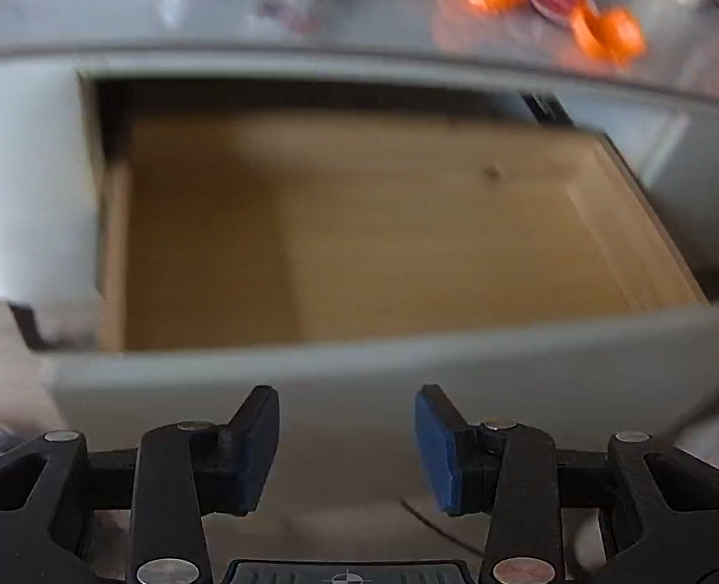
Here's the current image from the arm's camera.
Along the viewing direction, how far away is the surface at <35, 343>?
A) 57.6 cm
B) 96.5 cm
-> A
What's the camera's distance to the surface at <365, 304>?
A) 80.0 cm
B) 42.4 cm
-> B
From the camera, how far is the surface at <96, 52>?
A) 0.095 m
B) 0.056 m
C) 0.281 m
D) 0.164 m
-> C
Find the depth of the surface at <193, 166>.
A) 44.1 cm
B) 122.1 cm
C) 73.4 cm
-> A
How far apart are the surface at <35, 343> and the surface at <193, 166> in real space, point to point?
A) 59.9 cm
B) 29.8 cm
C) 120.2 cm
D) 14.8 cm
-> B
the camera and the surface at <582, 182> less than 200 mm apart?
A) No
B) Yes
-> A
